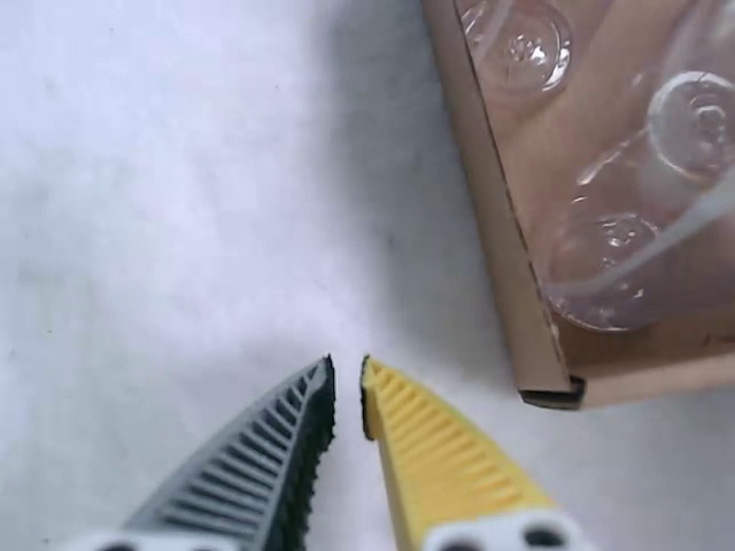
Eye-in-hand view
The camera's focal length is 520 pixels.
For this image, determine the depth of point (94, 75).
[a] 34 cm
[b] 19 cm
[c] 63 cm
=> b
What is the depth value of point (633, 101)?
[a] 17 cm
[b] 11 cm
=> a
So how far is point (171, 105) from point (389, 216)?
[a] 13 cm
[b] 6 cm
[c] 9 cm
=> c
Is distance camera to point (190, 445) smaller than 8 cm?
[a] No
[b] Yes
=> a
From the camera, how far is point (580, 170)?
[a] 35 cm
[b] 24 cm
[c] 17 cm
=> c
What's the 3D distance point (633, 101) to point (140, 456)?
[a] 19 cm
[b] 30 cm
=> a
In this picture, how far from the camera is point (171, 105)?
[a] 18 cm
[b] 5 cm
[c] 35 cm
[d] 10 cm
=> a
